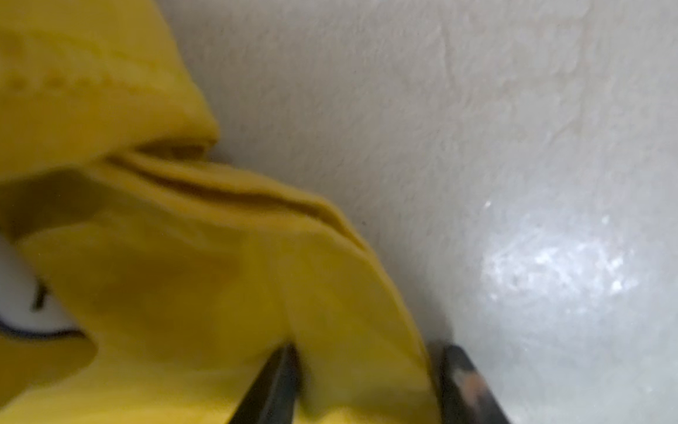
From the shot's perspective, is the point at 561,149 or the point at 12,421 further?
the point at 12,421

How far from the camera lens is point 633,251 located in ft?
0.288

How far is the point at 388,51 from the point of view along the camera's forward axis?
7.7cm

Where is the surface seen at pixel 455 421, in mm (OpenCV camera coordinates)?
(26, 42, 92)

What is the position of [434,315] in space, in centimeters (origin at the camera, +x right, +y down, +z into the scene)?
(2.4, 2.3, 9.9)

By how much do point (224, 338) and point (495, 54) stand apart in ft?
0.266

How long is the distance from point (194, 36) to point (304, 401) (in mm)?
81

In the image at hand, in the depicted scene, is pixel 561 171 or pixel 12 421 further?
pixel 12 421

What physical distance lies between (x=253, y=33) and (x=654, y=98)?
0.278 ft

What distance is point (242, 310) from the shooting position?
0.092 metres

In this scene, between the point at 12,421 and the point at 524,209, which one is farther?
the point at 12,421

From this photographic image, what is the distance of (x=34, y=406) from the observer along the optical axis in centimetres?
10.3

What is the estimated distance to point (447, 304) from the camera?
3.86 inches

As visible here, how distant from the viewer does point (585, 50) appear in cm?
7.3

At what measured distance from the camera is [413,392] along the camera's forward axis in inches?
3.76

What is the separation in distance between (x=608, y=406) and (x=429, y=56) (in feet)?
0.312

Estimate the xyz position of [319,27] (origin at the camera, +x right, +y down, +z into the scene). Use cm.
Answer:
(-0.4, -3.6, 7.7)

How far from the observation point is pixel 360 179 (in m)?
0.089

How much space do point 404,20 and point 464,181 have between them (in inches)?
1.38

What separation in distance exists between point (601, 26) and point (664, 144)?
2.8 centimetres

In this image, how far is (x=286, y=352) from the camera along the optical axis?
0.307 feet
